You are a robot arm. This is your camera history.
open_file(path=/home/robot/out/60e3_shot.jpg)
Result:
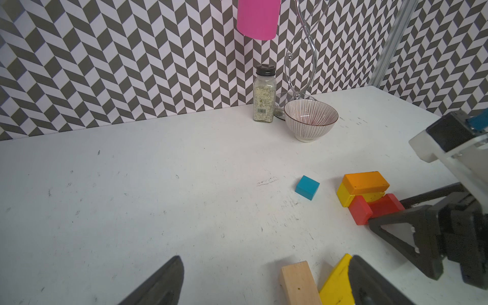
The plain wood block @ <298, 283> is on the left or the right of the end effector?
right
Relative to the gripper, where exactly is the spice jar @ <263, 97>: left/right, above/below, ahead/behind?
8 millimetres right, 46 millimetres up and 358 millimetres forward
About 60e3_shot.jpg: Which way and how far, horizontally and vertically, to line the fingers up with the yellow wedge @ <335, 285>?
78 millimetres right and 99 millimetres down
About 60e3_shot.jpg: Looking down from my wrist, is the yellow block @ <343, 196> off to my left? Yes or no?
no
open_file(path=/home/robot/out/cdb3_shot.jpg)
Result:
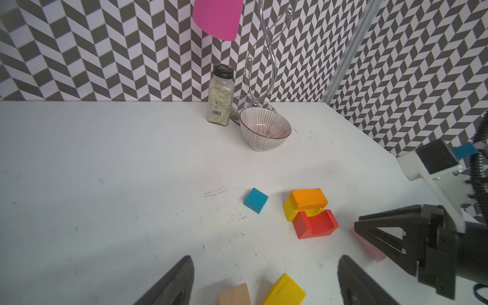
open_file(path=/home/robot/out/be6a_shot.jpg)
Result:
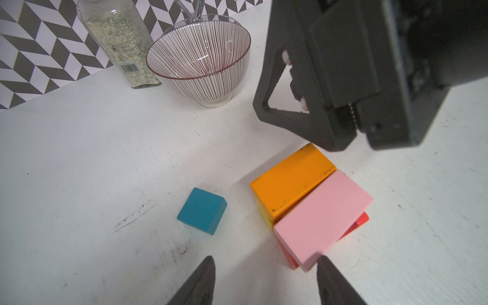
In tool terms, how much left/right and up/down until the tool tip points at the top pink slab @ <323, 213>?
38 millimetres right and 16 millimetres up
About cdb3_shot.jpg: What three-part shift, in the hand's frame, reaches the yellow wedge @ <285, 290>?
24 millimetres right, 110 millimetres down and 50 millimetres forward
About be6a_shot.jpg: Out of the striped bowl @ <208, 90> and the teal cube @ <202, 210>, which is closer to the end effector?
the teal cube
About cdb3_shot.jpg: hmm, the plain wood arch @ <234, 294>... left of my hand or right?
left
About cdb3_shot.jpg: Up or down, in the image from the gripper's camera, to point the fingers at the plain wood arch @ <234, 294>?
down
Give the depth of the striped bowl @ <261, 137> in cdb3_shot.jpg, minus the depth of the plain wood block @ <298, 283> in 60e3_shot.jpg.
159 millimetres
